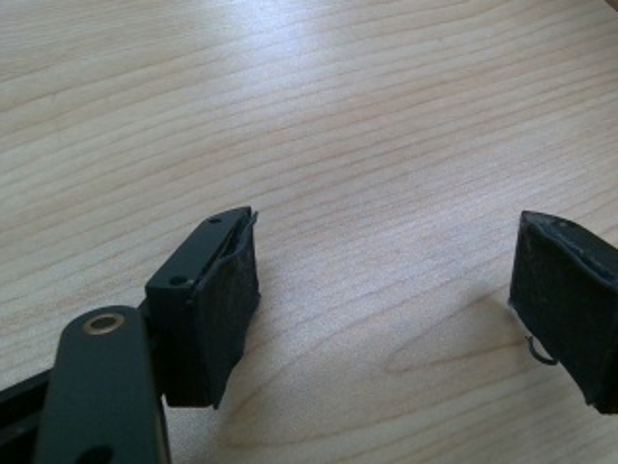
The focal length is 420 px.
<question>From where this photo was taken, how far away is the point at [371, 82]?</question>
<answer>Its depth is about 14.9 cm.</answer>
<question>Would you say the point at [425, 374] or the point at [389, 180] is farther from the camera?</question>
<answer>The farther one is the point at [389, 180].</answer>
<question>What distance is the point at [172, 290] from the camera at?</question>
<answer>Depth: 6.6 cm.</answer>
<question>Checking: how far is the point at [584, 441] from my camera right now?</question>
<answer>It's about 9.2 cm away.</answer>
